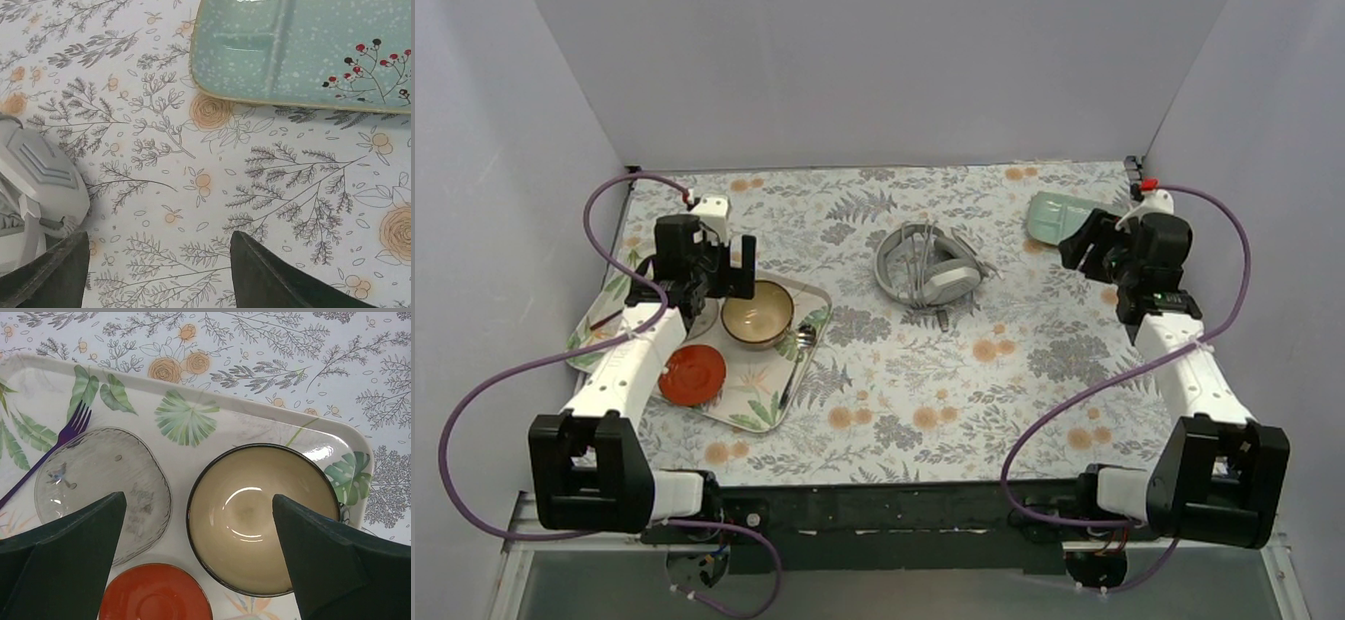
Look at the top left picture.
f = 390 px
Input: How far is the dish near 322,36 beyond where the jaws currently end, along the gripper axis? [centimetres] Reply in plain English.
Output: Only counting the approach direction, the dish near 322,36 is forward of the fingertip plane by 21.8 centimetres.
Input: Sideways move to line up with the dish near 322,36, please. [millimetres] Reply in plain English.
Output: Compared with the fingertips, the dish near 322,36 sits off to the side by 130 millimetres right.
